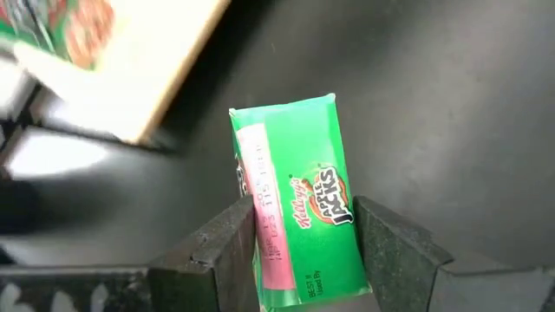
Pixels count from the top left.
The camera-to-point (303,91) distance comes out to 27.7 centimeters.
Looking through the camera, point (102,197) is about 30.9 centimeters away.
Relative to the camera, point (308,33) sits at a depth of 28.4 centimeters.
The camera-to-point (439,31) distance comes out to 25.8 centimeters.
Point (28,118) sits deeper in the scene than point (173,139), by 4.6 centimeters.
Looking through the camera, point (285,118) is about 9.8 centimeters away.
